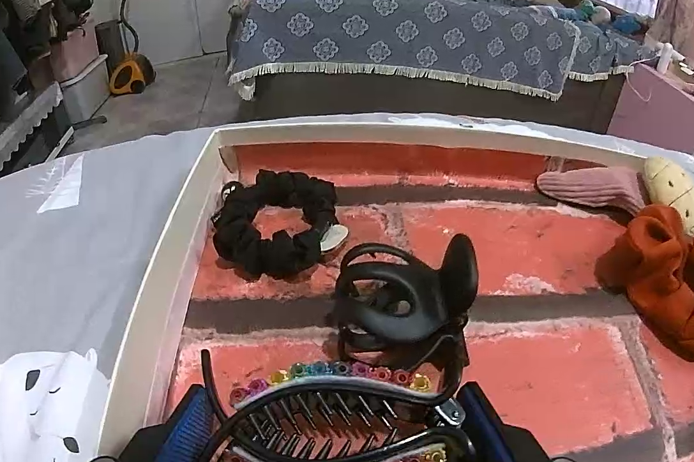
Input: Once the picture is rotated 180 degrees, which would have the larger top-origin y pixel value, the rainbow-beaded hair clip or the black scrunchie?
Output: the black scrunchie
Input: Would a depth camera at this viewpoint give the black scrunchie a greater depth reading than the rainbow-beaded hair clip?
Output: yes
